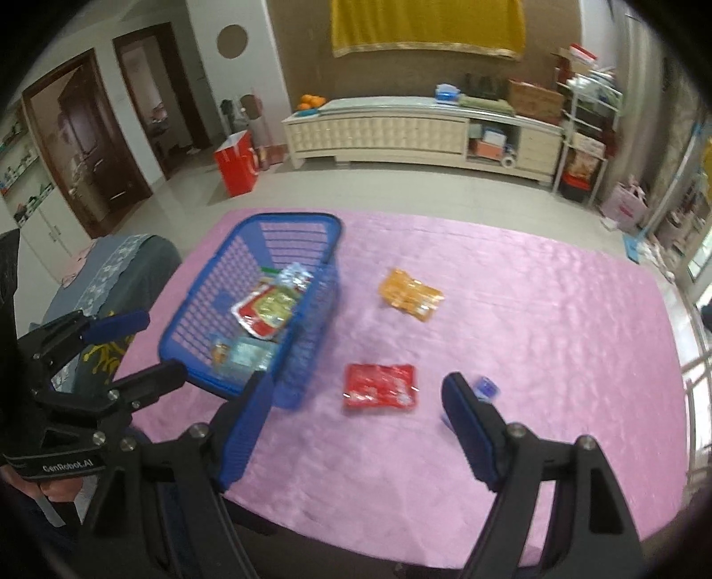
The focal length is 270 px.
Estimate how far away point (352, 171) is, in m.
1.57
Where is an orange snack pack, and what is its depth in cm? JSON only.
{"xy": [404, 292], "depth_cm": 40.5}
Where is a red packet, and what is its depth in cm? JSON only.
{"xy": [372, 385], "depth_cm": 32.4}
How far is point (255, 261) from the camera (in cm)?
43.1
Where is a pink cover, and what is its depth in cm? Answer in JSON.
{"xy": [567, 328], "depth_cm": 33.1}
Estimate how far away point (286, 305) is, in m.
0.39
